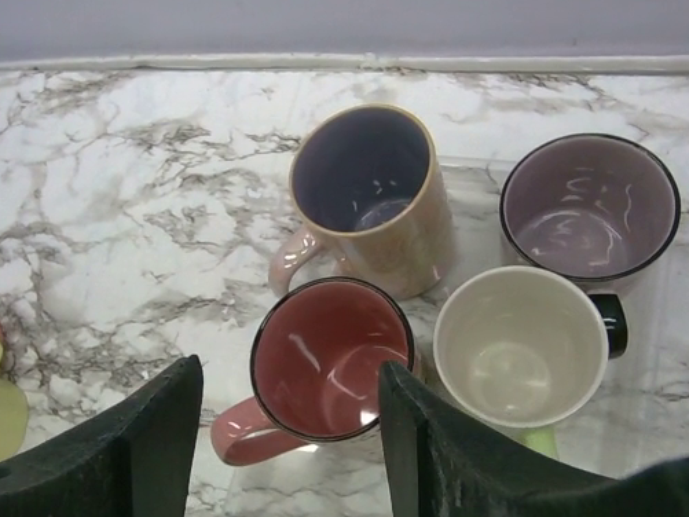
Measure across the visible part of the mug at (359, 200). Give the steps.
Physical size ≈ 9.2 cm
Edge pixels: (292, 199), (447, 202)
Size in pixels = √((447 - 292)² + (202 - 199)²) = 155 px
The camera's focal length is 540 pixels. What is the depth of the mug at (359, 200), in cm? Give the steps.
Depth = focal length × physical size / size in pixels = 540 × 9.2 / 155 = 32.1 cm
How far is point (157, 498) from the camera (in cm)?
10.6
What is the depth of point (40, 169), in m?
0.576
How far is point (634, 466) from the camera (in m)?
0.318
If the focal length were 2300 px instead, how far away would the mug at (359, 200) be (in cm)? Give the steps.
Depth = focal length × physical size / size in pixels = 2300 × 9.2 / 155 = 136.5 cm
